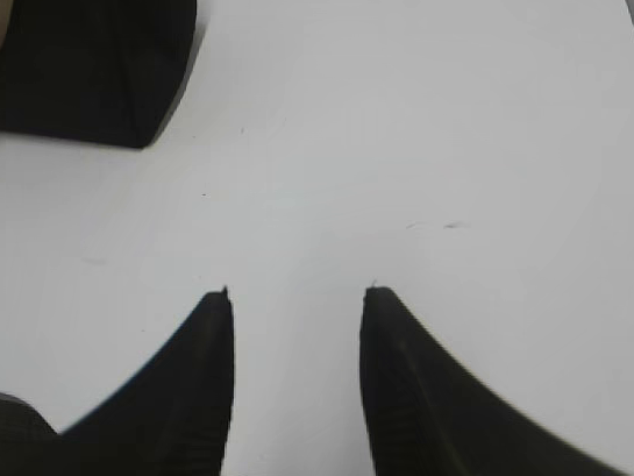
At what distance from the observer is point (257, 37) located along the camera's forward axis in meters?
0.46

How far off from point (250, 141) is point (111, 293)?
5.61 inches

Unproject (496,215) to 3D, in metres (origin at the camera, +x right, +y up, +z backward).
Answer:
(0.118, 0.015, -0.380)

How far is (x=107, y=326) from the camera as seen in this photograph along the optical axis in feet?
1.06

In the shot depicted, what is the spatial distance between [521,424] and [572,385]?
0.910 feet

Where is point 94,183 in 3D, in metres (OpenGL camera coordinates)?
(-0.147, 0.036, -0.374)

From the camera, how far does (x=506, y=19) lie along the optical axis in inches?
19.35

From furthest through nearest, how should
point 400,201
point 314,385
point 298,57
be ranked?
1. point 298,57
2. point 400,201
3. point 314,385

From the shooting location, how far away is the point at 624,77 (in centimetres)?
46.0

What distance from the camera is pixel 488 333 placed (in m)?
0.33

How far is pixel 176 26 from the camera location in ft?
1.33

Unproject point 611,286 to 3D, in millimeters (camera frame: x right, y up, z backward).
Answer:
(180, -30, -356)

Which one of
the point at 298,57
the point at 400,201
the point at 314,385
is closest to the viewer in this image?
the point at 314,385

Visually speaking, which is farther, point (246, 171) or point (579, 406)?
point (246, 171)

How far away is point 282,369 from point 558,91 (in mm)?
308

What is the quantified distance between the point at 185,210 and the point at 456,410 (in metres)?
0.31

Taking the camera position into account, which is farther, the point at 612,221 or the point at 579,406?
the point at 612,221

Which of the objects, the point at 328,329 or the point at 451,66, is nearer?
the point at 328,329

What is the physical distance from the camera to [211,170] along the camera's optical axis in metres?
0.39

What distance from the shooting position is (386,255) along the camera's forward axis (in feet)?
1.18

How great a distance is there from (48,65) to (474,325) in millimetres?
299

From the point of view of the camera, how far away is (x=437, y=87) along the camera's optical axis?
44.2 cm
